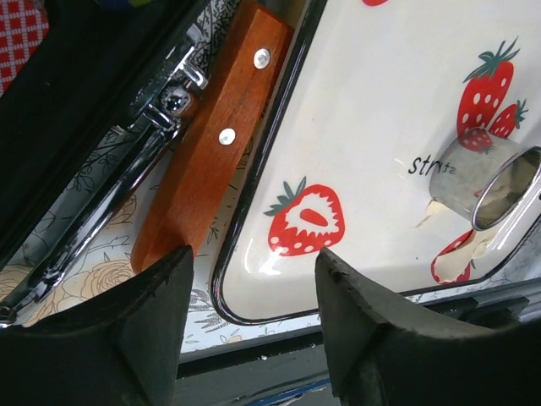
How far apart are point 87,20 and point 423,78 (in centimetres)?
16.5

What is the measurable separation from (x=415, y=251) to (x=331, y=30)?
0.659 ft

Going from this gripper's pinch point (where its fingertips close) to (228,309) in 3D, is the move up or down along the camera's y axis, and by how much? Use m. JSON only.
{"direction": "down", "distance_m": 0.040}

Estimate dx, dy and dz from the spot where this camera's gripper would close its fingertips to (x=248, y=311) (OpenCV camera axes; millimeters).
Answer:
(-5, 46, 71)

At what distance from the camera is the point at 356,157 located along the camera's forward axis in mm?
199

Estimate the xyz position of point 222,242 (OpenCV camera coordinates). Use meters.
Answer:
(-0.024, 0.019, 0.179)

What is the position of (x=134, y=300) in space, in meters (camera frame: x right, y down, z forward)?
(-0.033, 0.024, 0.086)

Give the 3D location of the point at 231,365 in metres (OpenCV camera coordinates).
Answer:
(-0.028, 0.113, 0.249)

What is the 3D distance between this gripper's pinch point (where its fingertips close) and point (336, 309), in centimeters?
4.7

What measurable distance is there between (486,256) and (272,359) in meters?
0.254

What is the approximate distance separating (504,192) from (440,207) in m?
0.042

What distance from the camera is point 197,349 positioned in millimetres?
222

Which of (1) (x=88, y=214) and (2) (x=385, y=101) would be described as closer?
(1) (x=88, y=214)

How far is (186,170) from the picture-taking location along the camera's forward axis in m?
0.132

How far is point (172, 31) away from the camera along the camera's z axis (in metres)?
0.085

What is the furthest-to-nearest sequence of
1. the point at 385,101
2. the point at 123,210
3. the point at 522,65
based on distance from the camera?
the point at 522,65 > the point at 385,101 > the point at 123,210

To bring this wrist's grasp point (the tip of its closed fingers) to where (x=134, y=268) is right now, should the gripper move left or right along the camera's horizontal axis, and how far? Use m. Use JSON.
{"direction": "left", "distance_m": 0.049}

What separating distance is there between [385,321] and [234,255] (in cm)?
12.3

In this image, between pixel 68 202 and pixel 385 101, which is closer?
pixel 68 202

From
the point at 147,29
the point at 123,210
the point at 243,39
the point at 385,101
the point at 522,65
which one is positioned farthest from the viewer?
the point at 522,65

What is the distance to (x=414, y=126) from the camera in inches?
8.20

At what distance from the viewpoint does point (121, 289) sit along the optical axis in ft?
0.305

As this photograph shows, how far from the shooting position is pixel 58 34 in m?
0.084

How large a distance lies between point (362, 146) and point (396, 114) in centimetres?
2.5

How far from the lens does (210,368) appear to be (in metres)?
0.240

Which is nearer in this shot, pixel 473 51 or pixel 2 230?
pixel 2 230

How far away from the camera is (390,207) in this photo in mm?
240
